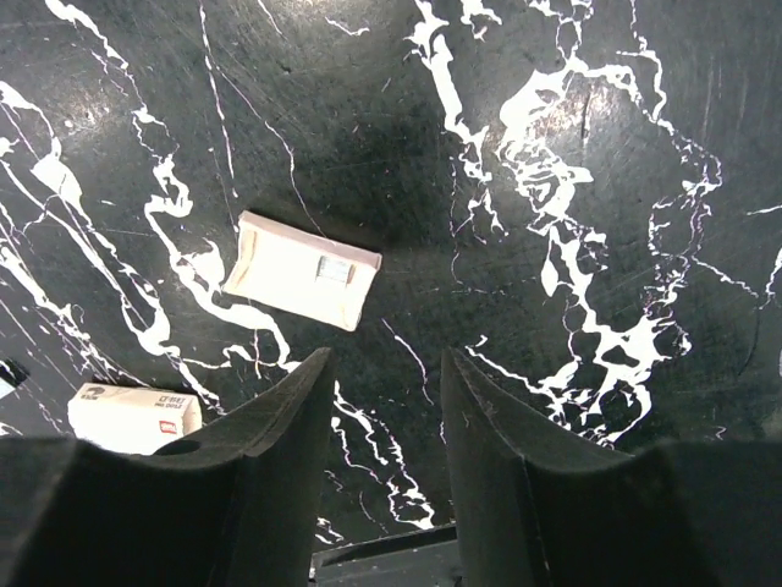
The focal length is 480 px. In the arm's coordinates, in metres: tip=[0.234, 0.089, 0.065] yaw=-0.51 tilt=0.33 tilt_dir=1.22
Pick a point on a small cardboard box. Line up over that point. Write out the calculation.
Small cardboard box: at (128, 421)
Going straight down, the gripper lands at: (395, 278)
Error right in the picture ≈ -0.122 m
Error up in the picture ≈ -0.068 m
Picture right, in the arm's axes = (cos(yaw), sin(yaw)) = (cos(-0.51), sin(-0.51)) = (0.873, -0.488)
Picture up, in the arm's axes = (-sin(yaw), cos(yaw)) = (0.488, 0.873)
Move = error right × picture right + error up × picture up = -0.122 × (0.873, -0.488) + (-0.068) × (0.488, 0.873) = (-0.140, 0.000) m
New position = tip + move = (0.234, 0.089) + (-0.140, 0.000) = (0.094, 0.089) m
Distance to move = √((-0.140)² + 0.000²) = 0.140 m
Lined up before moving (within 0.02 m)? 0.140 ≥ 0.02, so no
